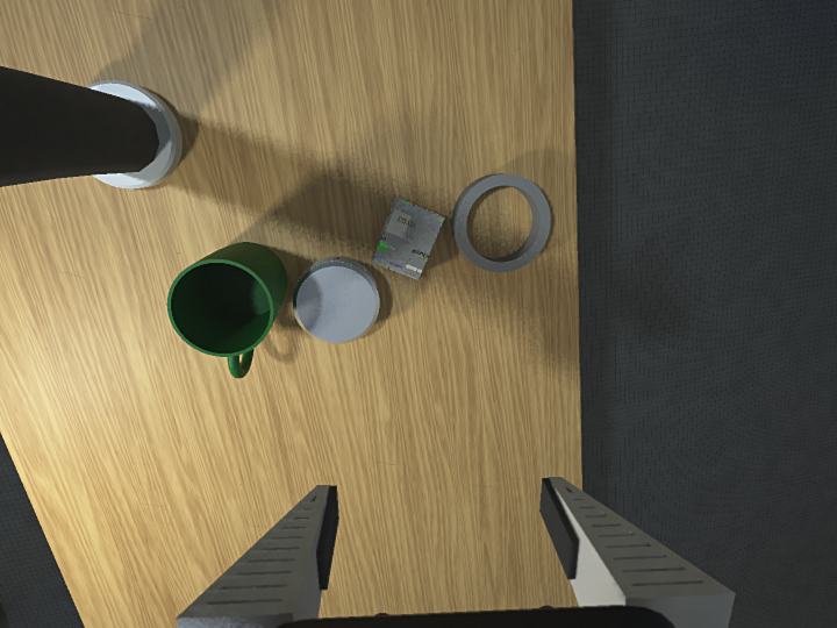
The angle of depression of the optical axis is 72°.
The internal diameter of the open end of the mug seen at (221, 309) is 77 millimeters.
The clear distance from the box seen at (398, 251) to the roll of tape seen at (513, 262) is 12 millimeters.
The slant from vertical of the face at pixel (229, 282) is 90°.
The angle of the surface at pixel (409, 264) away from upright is 90°.
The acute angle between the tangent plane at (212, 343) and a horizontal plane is 90°.
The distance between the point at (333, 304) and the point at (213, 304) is 118 millimeters.
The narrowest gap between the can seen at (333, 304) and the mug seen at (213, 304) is 8 millimeters.
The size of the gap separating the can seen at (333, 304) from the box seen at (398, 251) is 11 millimeters.
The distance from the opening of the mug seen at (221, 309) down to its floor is 101 millimeters.
